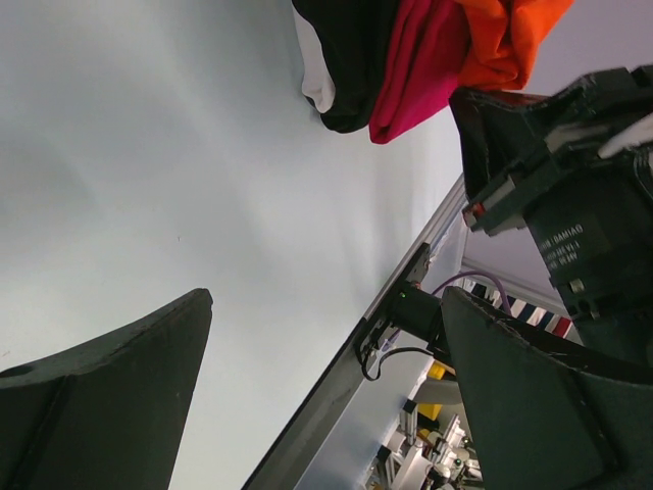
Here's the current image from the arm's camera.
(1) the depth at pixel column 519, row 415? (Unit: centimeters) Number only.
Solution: 8.9
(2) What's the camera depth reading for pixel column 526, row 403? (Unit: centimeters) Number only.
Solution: 8.6
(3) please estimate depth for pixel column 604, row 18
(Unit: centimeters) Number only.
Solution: 45.6
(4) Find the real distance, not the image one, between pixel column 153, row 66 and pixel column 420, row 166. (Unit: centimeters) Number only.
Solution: 35.9
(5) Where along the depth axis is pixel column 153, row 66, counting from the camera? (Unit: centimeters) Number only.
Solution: 17.4
